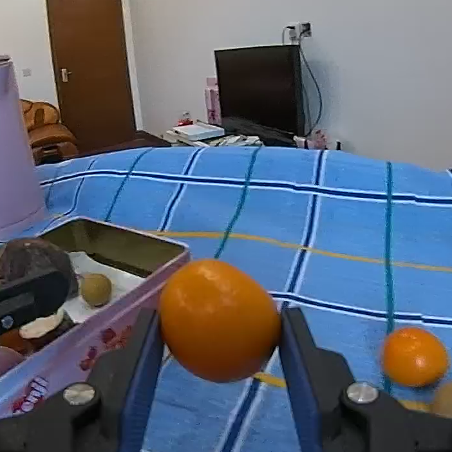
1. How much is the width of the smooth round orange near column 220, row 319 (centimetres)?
3.7
